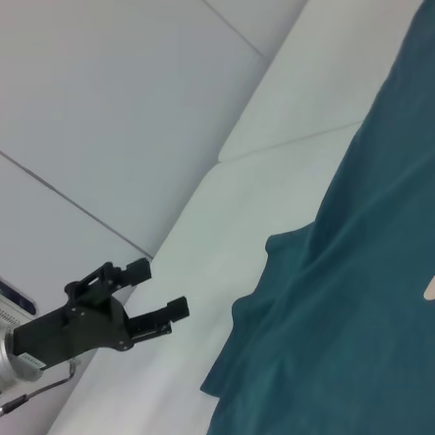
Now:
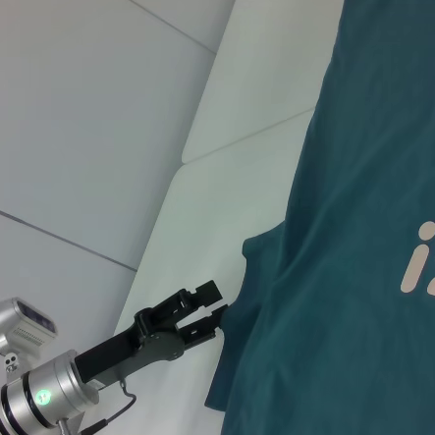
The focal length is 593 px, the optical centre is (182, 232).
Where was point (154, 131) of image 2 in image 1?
[197, 124]
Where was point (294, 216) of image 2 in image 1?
[324, 218]
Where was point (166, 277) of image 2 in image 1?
[182, 266]
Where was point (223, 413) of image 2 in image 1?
[217, 399]
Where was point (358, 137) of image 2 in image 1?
[404, 150]
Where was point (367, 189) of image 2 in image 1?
[405, 198]
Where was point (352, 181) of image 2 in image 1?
[390, 189]
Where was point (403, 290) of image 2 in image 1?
[426, 297]
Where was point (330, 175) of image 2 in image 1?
[369, 182]
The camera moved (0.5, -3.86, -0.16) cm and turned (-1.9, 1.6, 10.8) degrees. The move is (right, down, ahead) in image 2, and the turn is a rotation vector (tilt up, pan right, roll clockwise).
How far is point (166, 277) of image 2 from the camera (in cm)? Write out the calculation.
In image 1: (182, 266)
Lens distortion: small
With the camera's turn undone = (182, 266) rotated by (1.9, -1.6, -10.8) degrees = (170, 247)
Shift in y = 247 − 277 = -30 px
Pixels from centre = 247 − 232 = 15 px
Depth = (focal length × move down − pixels from centre × move ahead) / shift = (593 × (-3.86) − 15 × (-0.16)) / (-30) = (-2288.98 − (-2.4)) / (-30) = -2286.58 / (-30) = 76.2 cm
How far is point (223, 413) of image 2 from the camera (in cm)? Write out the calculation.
In image 1: (217, 399)
Lens distortion: small
With the camera's turn undone = (217, 399) rotated by (1.9, -1.6, -10.8) degrees = (229, 370)
Shift in y = 370 − 413 = -43 px
Pixels from centre = 370 − 232 = 138 px
Depth = (focal length × move down − pixels from centre × move ahead) / shift = (593 × (-3.86) − 138 × (-0.16)) / (-43) = (-2288.98 − (-22.08)) / (-43) = -2266.9 / (-43) = 52.7 cm
